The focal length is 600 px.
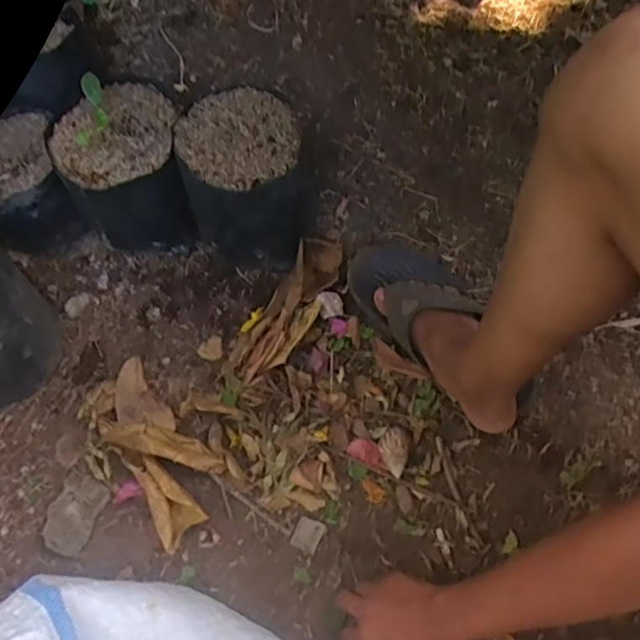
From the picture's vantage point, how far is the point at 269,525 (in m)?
0.643

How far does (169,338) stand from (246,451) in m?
0.179

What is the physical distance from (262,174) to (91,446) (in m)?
0.360

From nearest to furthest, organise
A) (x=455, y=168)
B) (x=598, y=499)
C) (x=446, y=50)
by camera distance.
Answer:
1. (x=598, y=499)
2. (x=455, y=168)
3. (x=446, y=50)

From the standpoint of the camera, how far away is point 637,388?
0.661 metres

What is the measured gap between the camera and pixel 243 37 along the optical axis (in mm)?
936

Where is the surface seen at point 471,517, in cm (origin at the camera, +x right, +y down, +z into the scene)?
(15.6, 20.4, 61.6)

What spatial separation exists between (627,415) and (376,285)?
315 millimetres

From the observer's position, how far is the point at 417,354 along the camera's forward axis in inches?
26.33

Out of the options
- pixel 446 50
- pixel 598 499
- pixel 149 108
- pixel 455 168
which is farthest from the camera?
pixel 446 50

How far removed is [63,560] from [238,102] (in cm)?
53.3

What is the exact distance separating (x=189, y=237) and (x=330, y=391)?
27.0 cm

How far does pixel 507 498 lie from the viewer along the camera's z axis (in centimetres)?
63.0

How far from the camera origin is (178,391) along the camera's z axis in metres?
0.721

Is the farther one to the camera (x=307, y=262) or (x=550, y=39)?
(x=550, y=39)

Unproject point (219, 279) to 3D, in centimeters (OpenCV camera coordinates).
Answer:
(-13.0, -5.3, 77.0)

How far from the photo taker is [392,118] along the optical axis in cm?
85.0

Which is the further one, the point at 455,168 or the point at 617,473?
the point at 455,168

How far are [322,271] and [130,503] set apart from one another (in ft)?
1.147

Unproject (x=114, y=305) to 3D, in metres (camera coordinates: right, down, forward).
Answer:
(-0.264, -0.019, 0.765)

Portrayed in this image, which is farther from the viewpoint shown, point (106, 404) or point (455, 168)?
point (455, 168)

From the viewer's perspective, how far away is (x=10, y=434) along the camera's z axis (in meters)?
0.695

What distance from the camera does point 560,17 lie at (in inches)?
34.82
